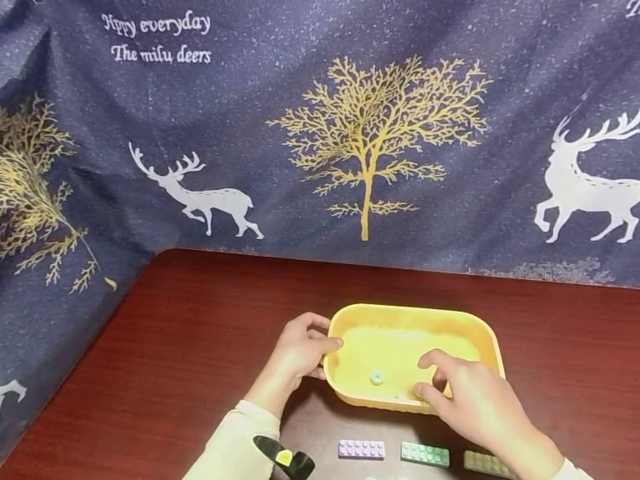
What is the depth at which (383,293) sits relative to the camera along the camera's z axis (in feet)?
2.46

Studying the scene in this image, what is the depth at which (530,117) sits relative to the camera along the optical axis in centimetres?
47.9

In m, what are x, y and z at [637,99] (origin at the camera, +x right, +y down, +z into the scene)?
(0.397, -0.196, 0.479)

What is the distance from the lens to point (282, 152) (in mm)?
567

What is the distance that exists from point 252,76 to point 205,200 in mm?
297

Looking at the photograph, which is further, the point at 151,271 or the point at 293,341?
the point at 151,271

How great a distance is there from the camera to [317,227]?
27.46 inches

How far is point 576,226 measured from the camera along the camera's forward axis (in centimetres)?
62.1

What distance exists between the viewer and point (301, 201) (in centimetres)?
65.6

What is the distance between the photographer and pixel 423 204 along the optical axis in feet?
2.01

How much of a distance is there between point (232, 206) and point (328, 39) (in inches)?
14.39

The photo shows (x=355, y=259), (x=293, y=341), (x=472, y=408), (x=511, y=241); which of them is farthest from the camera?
(x=355, y=259)

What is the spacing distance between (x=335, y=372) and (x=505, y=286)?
368mm

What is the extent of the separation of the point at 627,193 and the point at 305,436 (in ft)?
1.97

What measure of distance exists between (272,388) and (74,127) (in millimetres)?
510

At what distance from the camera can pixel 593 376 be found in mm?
580

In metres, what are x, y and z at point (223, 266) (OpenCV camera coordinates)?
(-0.202, 0.062, 0.826)

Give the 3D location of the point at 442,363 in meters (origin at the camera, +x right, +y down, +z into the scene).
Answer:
(0.149, 0.167, 0.483)

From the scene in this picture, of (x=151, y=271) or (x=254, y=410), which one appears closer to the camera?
(x=254, y=410)

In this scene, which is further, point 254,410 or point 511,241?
point 511,241

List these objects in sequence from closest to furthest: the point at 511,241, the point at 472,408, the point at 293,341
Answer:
the point at 472,408 < the point at 293,341 < the point at 511,241

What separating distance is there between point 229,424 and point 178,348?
25.7cm

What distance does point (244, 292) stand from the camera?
2.501 ft
